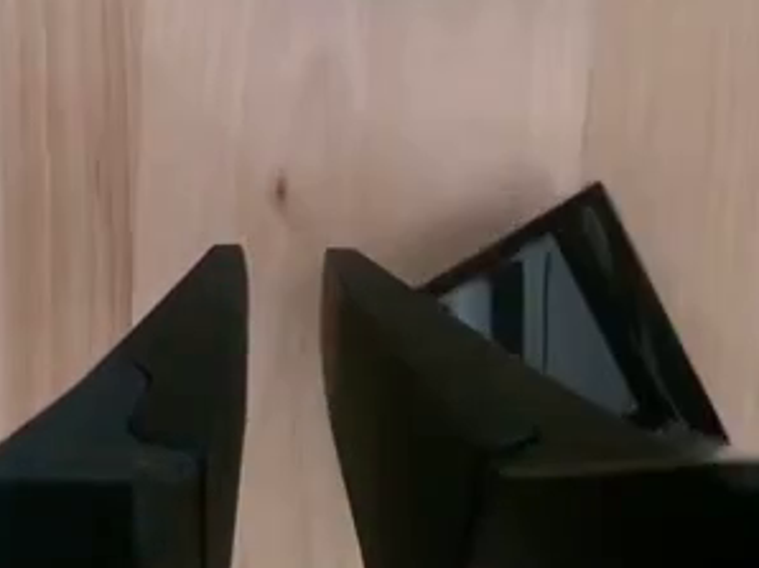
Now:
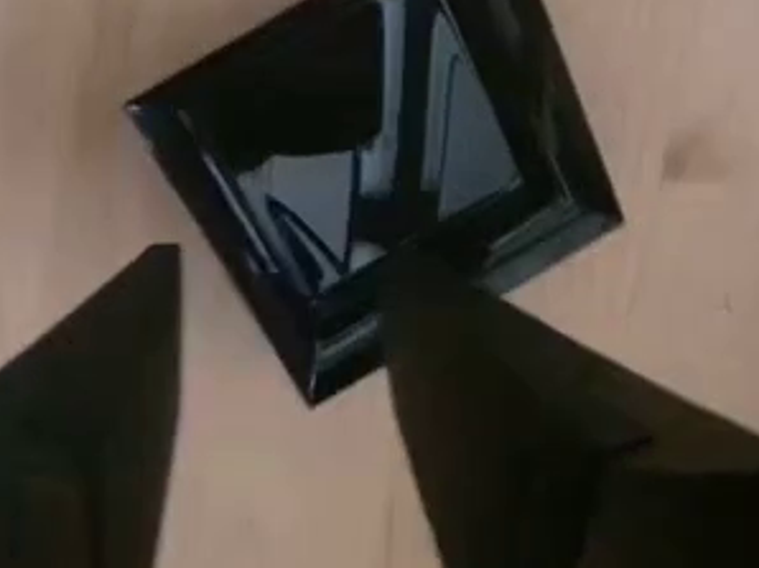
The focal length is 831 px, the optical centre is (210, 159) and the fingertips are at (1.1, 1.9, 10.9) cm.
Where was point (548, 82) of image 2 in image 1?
[644, 317]
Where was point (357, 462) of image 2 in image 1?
out of view
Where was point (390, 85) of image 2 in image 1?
[530, 318]
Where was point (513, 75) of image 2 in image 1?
[622, 321]
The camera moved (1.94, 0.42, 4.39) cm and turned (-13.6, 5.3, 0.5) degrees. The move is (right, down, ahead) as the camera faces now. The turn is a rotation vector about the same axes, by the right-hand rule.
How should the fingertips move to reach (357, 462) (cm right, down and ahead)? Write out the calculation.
Same point in image 1: out of view, so can't triangulate
Depth by eye: about 16.6 cm
Right of the camera = (x - centre x) * depth / focal length = (357 - 210) * 16.6 / 831 = 2.9 cm
Down from the camera = (y - centre y) * depth / focal length = (462 - 159) * 16.6 / 831 = 6.1 cm
Offset = (right, down, depth) - fingertips = (2.9, 6.1, 16.6) - (1.1, 1.9, 10.9) = (1.8, 4.2, 5.7) cm
Is that point where the fingertips would close? no
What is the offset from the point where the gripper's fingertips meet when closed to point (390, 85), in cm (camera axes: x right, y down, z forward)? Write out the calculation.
Same point in image 1: (530, 318)
Lens distortion: small
Corrected for the turn = (530, 318) rotated by (13.6, -5.3, -0.5) degrees = (440, 115)
Disparity in x = 440 - 390 = 50 px
Pixels from centre = 440 - 210 = 230 px
Depth = (focal length * move right - pixels from centre * move ahead) / disparity = (831 * 1.94 - 230 * 4.39) / 50 = (1612.14 - 1009.7) / 50 = 602.44 / 50 = 12.0 cm
Right of the camera = (x - centre x) * depth / focal length = (390 - 210) * 12.0 / 831 = 2.6 cm
Down from the camera = (y - centre y) * depth / focal length = (85 - 159) * 12.0 / 831 = -1.1 cm
Offset = (right, down, depth) - fingertips = (2.6, -1.1, 12.0) - (1.1, 1.9, 10.9) = (1.5, -3.0, 1.1) cm
Is that point where the fingertips would close? no
